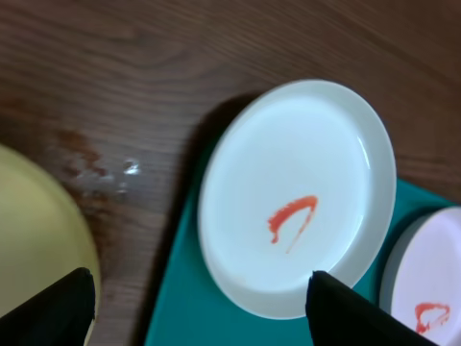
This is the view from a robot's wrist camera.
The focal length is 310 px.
Relative to my gripper, is the plate seen at [299, 191] on the left or the right?
right
How far away along the pointing direction is the plate seen at [299, 191] from the gripper fingertips in centimetres? Just the number.
16.0
How far does the hand need to go straight ahead to be even with the blue tray seen at [198, 318] in centimetres? Just the number.
9.7
